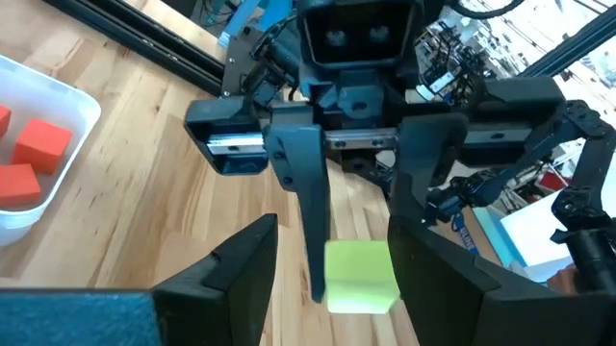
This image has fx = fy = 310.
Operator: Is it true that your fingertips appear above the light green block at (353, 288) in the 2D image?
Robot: yes
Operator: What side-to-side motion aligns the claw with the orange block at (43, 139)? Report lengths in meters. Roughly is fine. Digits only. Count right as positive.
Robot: -0.23
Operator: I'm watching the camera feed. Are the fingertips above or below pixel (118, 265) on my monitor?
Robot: above
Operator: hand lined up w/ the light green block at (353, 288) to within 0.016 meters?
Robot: no
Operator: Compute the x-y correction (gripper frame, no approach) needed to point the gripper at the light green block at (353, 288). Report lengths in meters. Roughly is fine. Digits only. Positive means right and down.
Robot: [0.01, 0.03]
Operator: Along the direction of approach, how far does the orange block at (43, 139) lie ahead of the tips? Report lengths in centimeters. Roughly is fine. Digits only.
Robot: 16
